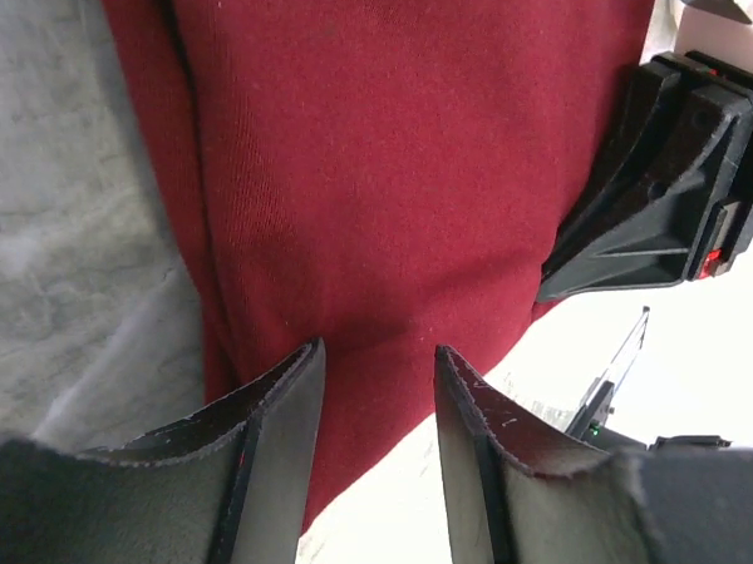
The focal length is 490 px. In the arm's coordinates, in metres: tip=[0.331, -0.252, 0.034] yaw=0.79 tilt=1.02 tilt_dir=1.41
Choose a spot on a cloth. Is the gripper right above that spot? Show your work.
Cloth: at (370, 157)
Spot straight below the gripper: (345, 341)
Offset right in the image ≈ 0.009 m
Offset up in the image ≈ 0.057 m
Image right, in the arm's axes = (cos(yaw), sin(yaw)) = (cos(0.79), sin(0.79)) = (0.704, 0.710)
Image up, in the arm's axes = (-sin(yaw), cos(yaw)) = (-0.710, 0.704)
Move = offset right × image right + offset up × image up = 0.009 × (0.704, 0.710) + 0.057 × (-0.710, 0.704) = (-0.034, 0.047) m
New position = tip + move = (0.331, -0.252) + (-0.034, 0.047) = (0.297, -0.205) m
Length of the move = √((-0.034)² + 0.047²) = 0.058 m
Lined up (within 0.02 m)? 0.058 ≥ 0.02, so no
